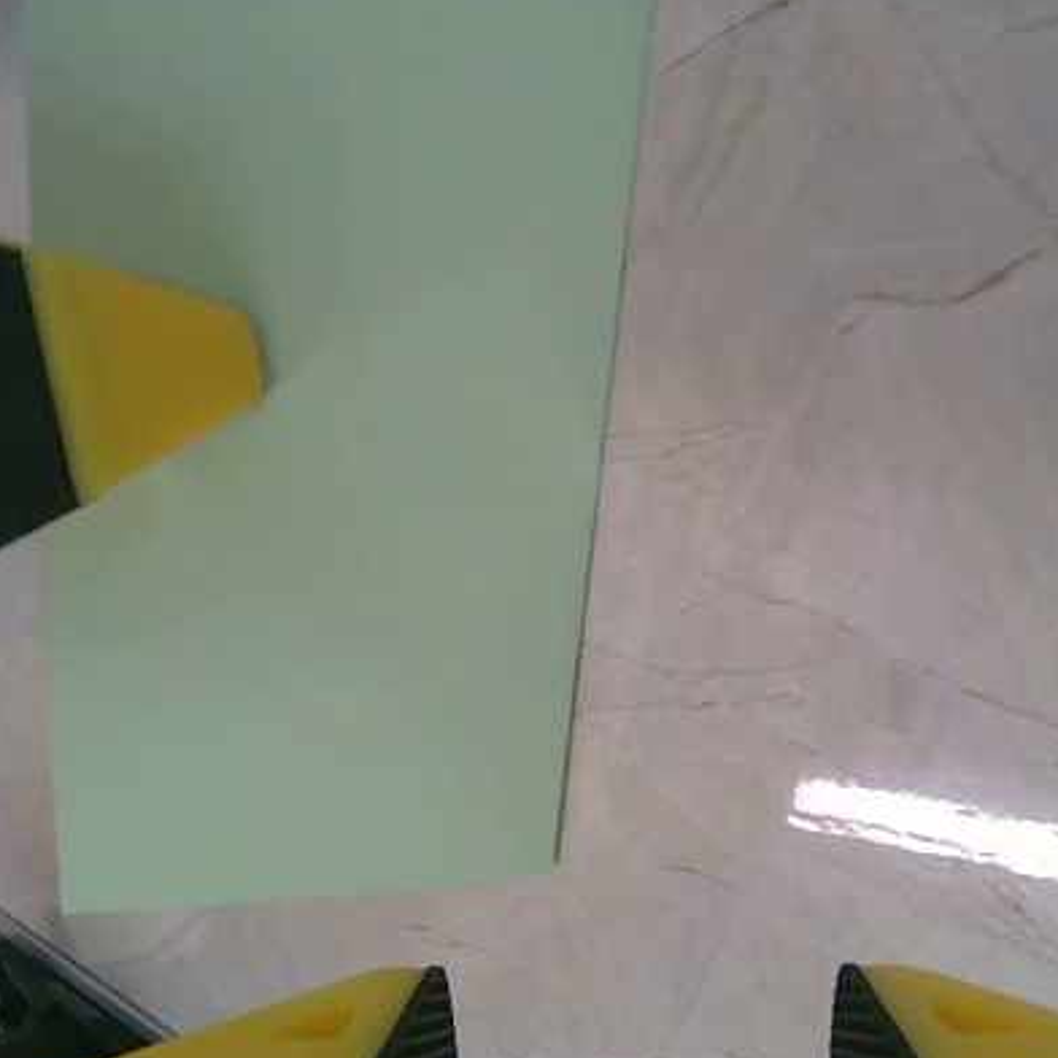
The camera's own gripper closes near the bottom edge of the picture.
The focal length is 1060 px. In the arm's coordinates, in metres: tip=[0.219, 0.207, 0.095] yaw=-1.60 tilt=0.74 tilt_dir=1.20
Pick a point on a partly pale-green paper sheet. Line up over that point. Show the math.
Partly pale-green paper sheet: at (309, 627)
Spot straight below the gripper: (1020, 748)
Gap right in the picture ~ -0.116 m
Gap up in the picture ~ 0.010 m
Picture right, in the arm's axes = (cos(yaw), sin(yaw)) = (cos(-1.60), sin(-1.60)) = (-0.029, -1.000)
Picture up, in the arm's axes = (-sin(yaw), cos(yaw)) = (1.000, -0.029)
Move = gap right * picture right + gap up * picture up = -0.116 * (-0.029, -1.000) + 0.010 * (1.000, -0.029) = (0.013, 0.116) m
Target = tip + move = (0.219, 0.207) + (0.013, 0.116) = (0.232, 0.323) m
Distance to move = sqrt(0.013**2 + 0.116**2) = 0.117 m
Lined up before the move (within 0.02 m)? 0.117 >= 0.02, so no
